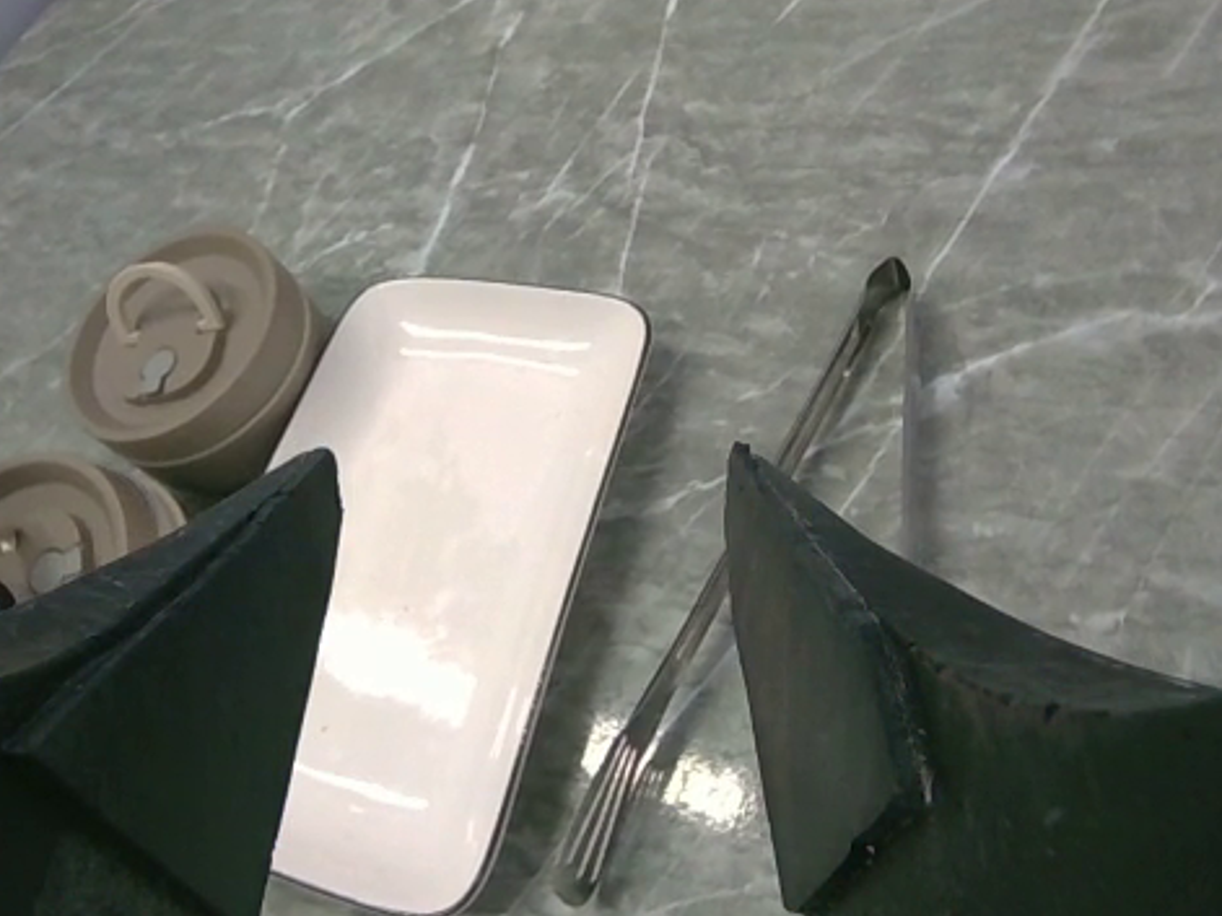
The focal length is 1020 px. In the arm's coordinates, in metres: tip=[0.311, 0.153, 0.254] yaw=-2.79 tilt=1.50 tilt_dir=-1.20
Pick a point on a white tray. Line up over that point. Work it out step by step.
White tray: at (465, 400)
Going straight down, the gripper lands at: (778, 818)
Gap right in the picture ≈ -0.116 m
Gap up in the picture ≈ 0.176 m
Picture right, in the arm's axes = (cos(yaw), sin(yaw)) = (cos(-2.79), sin(-2.79)) = (-0.939, -0.344)
Picture up, in the arm's axes = (-sin(yaw), cos(yaw)) = (0.344, -0.939)
Move = gap right × picture right + gap up × picture up = -0.116 × (-0.939, -0.344) + 0.176 × (0.344, -0.939) = (0.169, -0.125) m
New position = tip + move = (0.311, 0.153) + (0.169, -0.125) = (0.480, 0.028) m
Distance to move = √(0.169² + (-0.125)²) = 0.210 m
Lined up to begin with (within 0.02 m)? 0.210 ≥ 0.02, so no
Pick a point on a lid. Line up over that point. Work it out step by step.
Lid: at (37, 522)
Going straight down, the gripper lands at: (778, 818)
Gap right in the picture ≈ -0.278 m
Gap up in the picture ≈ 0.113 m
Picture right, in the arm's axes = (cos(yaw), sin(yaw)) = (cos(-2.79), sin(-2.79)) = (-0.939, -0.344)
Picture up, in the arm's axes = (-sin(yaw), cos(yaw)) = (0.344, -0.939)
Move = gap right × picture right + gap up × picture up = -0.278 × (-0.939, -0.344) + 0.113 × (0.344, -0.939) = (0.300, -0.010) m
New position = tip + move = (0.311, 0.153) + (0.300, -0.010) = (0.611, 0.143) m
Distance to move = √(0.300² + (-0.010)²) = 0.300 m
Lined up to begin with (within 0.02 m)? 0.300 ≥ 0.02, so no
